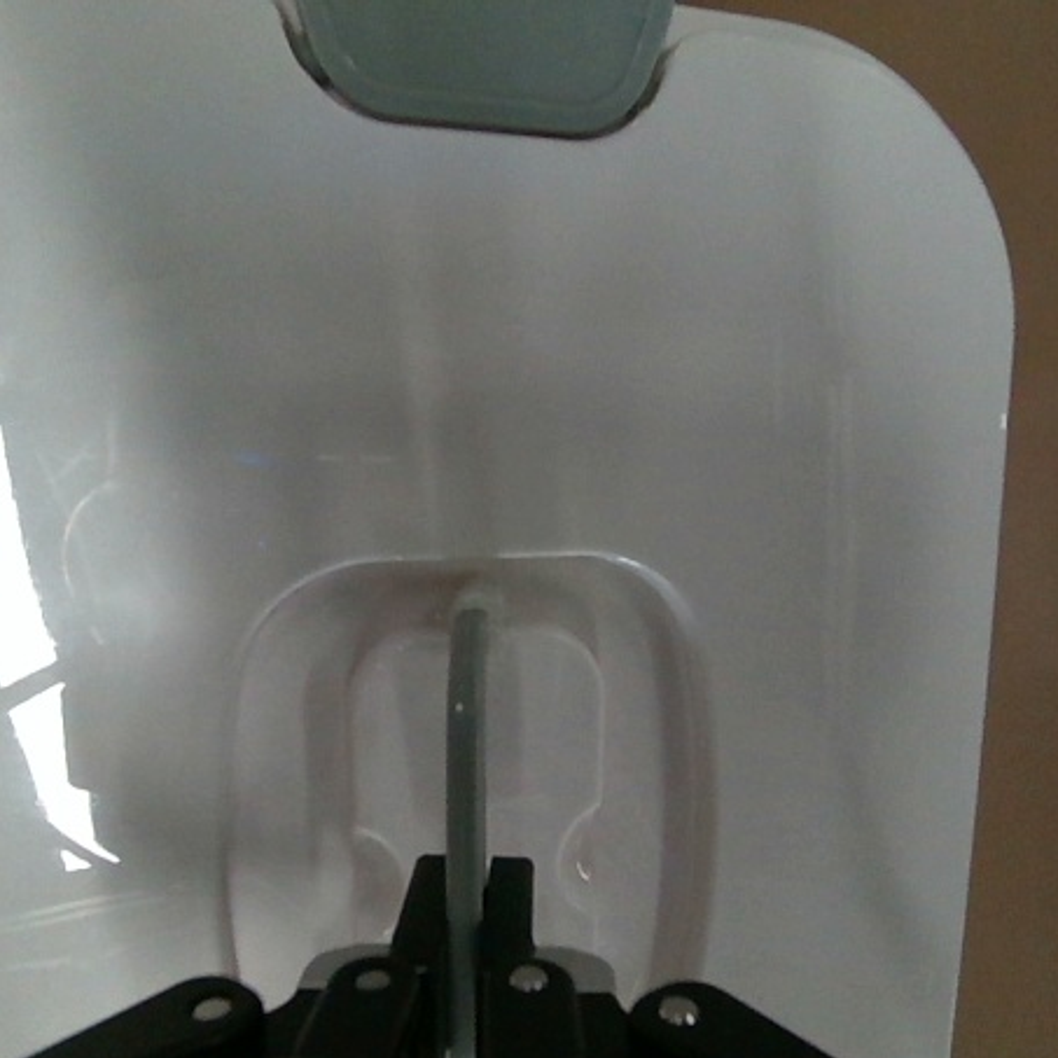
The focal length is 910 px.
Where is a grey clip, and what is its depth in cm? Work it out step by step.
Location: (472, 57)
Edges: (307, 70), (659, 70)
Size in the image = 659 - 307 = 352 px
Real size ~ 6.6 cm
Distance = focal length * real size / size in the image = 910 * 6.6 / 352 = 17.1 cm
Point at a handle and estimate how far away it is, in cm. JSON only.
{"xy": [468, 725], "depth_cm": 15.5}
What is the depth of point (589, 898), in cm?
19.9
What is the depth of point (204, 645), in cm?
17.4
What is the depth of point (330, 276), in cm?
17.0
